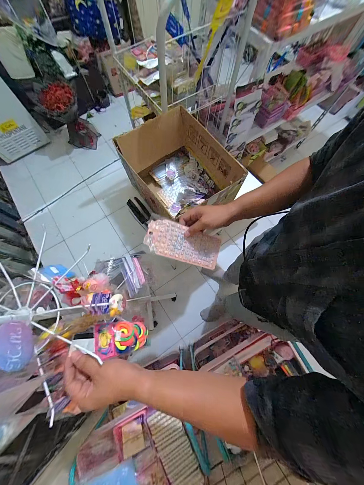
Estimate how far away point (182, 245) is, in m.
0.487
